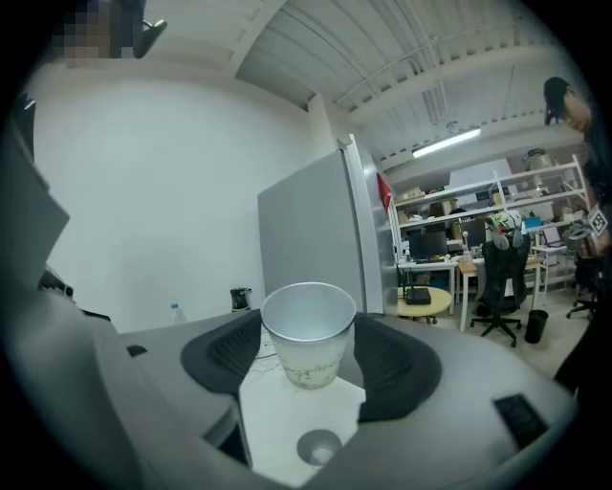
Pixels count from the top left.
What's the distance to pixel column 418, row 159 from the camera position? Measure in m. 2.49 meters.
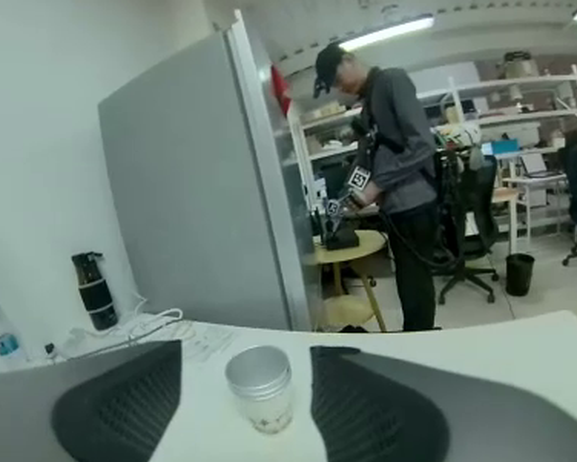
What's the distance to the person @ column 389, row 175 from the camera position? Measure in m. 0.93 meters.
